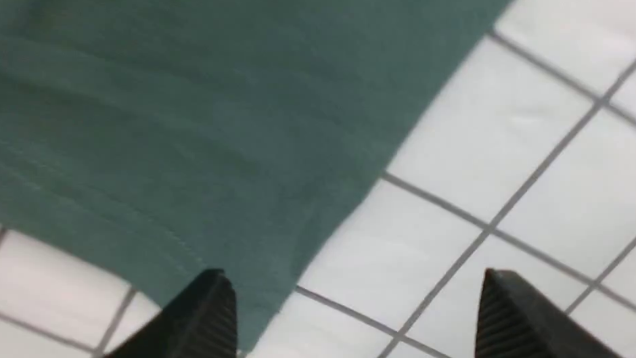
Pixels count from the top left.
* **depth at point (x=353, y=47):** 0.145m
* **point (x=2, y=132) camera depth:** 0.153m
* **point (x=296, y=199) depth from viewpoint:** 0.162m
